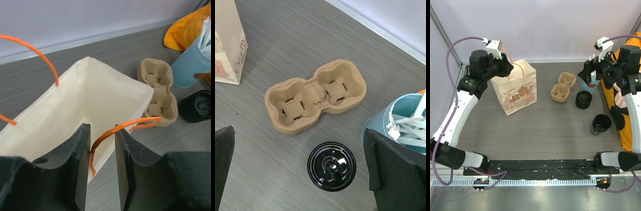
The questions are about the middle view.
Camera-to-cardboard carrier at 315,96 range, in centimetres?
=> 46.0
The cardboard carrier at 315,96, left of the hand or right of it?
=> right
